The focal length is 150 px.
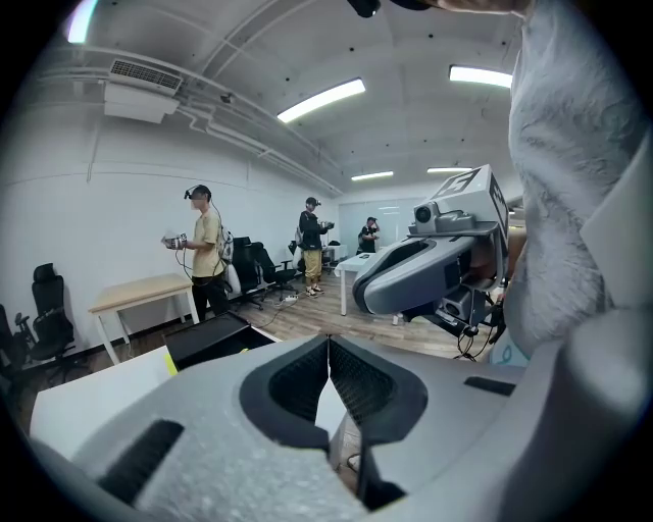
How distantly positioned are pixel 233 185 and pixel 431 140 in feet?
15.99

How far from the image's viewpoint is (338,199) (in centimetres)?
575.7

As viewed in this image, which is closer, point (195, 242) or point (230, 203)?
point (195, 242)

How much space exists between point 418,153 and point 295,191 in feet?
12.05

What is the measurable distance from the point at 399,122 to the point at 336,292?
13.232 feet

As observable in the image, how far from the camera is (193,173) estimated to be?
1.69m

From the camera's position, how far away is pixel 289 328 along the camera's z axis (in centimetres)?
179.9

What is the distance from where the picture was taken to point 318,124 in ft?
9.30

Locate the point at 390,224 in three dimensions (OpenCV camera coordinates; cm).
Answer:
(222.2, -121.7, 506.0)

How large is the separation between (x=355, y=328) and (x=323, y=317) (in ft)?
1.60

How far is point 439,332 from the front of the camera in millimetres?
1443

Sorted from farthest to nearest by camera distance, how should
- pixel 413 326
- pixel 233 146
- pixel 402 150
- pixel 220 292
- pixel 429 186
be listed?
pixel 429 186 → pixel 402 150 → pixel 233 146 → pixel 413 326 → pixel 220 292

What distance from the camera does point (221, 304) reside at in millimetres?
1375

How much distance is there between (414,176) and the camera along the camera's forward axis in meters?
4.41

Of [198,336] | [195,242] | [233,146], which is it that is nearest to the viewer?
[198,336]

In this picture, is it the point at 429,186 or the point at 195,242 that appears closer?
the point at 195,242

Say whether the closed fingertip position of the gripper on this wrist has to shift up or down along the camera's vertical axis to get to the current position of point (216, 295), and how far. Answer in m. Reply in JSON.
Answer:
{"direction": "down", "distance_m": 0.301}

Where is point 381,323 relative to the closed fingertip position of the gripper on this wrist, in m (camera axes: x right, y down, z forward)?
(0.686, 0.758, 1.701)

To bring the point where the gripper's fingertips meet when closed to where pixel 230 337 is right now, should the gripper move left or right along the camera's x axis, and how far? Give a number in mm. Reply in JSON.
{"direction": "left", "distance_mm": 275}

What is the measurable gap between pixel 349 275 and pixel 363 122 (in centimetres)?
362.2

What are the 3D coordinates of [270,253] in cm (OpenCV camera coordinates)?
(-122.7, -14.3, 331.6)

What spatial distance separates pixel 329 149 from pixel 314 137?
0.73 metres

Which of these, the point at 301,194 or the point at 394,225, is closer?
the point at 301,194

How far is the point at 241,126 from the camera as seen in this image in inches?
79.19

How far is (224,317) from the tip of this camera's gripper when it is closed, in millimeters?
514

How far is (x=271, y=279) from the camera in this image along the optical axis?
2828 mm

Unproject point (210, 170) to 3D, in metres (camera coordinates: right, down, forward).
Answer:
(-1.848, -1.430, 1.928)
